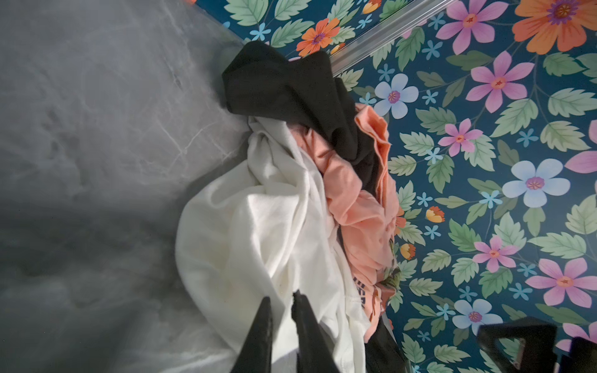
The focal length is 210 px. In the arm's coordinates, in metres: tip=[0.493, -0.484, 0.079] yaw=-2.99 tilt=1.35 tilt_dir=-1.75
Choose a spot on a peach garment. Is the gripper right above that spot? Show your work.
Peach garment: pixel (355, 200)
Spot straight below the gripper: (207, 324)
Error right in the picture ≈ 0.073 m
Error up in the picture ≈ 0.093 m
Picture right, in the arm's axes = (cos(yaw), sin(yaw)) = (cos(-2.99), sin(-2.99)) = (-0.989, -0.151)
Picture up, in the arm's axes = (-sin(yaw), cos(yaw)) = (0.151, -0.989)
Move = error right × picture right + error up × picture up = 0.073 × (-0.989, -0.151) + 0.093 × (0.151, -0.989) = (-0.058, -0.103) m
Target = tip + move = (0.493, -0.484) + (-0.058, -0.103) = (0.435, -0.587) m
Distance to move = √((-0.058)² + (-0.103)²) = 0.118 m
Lined up (within 0.02 m)? 0.118 ≥ 0.02, so no
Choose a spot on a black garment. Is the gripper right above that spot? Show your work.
Black garment: pixel (291, 87)
Spot straight below the gripper: (207, 324)
Error right in the picture ≈ -0.023 m, ignoring height (the point only appears right of the landing spot because of the viewpoint)
Error up in the picture ≈ 0.138 m
Picture right, in the arm's axes = (cos(yaw), sin(yaw)) = (cos(-2.99), sin(-2.99)) = (-0.989, -0.151)
Picture up, in the arm's axes = (-sin(yaw), cos(yaw)) = (0.151, -0.989)
Move = error right × picture right + error up × picture up = -0.023 × (-0.989, -0.151) + 0.138 × (0.151, -0.989) = (0.044, -0.133) m
Target = tip + move = (0.493, -0.484) + (0.044, -0.133) = (0.537, -0.617) m
Distance to move = √(0.044² + (-0.133)²) = 0.140 m
Lined up (within 0.02 m)? 0.140 ≥ 0.02, so no
